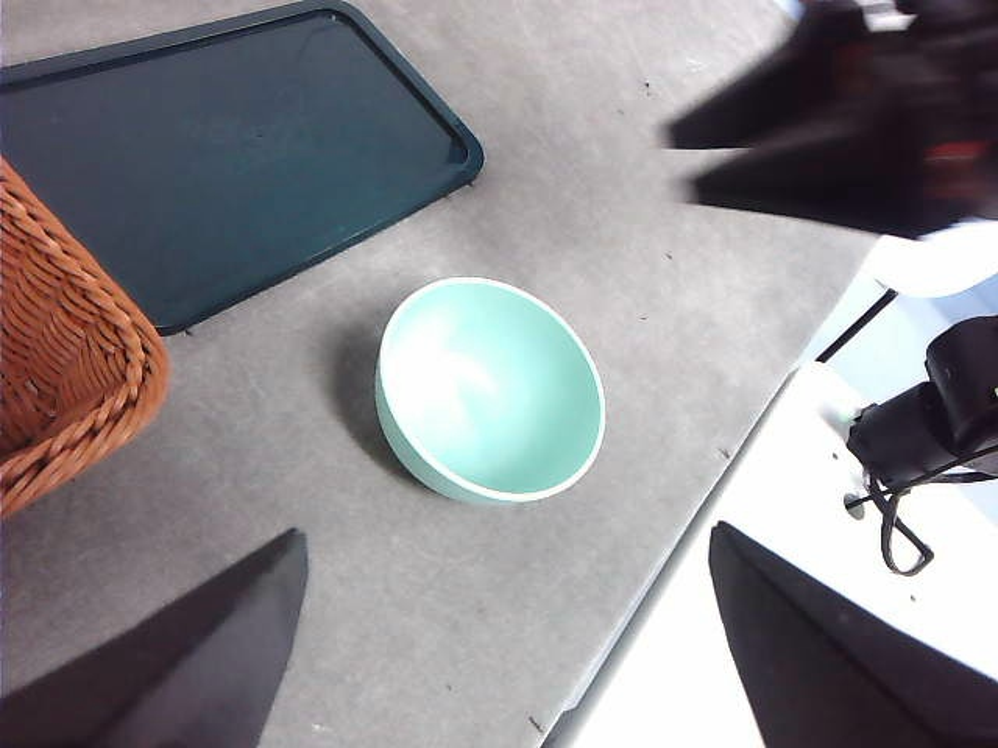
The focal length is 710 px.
gap between jaw tips and the basket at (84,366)? Round it. 23cm
